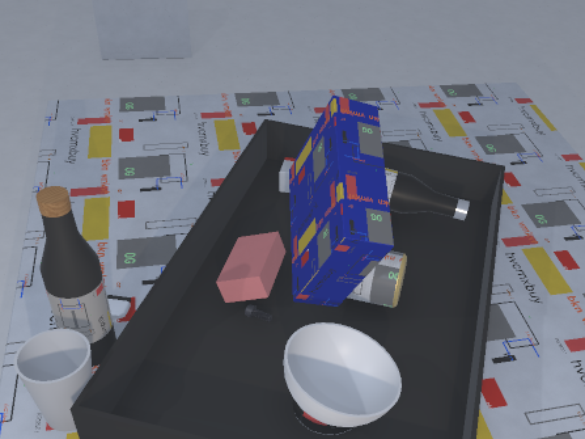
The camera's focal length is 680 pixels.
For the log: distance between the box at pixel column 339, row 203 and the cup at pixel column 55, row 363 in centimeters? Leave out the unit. 35.5
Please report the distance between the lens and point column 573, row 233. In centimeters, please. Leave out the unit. 105.0
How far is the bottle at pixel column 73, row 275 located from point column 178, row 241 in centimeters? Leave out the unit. 27.7
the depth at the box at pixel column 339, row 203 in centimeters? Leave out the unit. 73.7
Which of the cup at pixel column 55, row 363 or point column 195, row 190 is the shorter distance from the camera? cup at pixel column 55, row 363
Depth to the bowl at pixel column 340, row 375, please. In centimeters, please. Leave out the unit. 76.7
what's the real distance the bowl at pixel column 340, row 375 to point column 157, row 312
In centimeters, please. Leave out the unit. 24.2
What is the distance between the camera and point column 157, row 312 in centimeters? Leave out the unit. 84.9
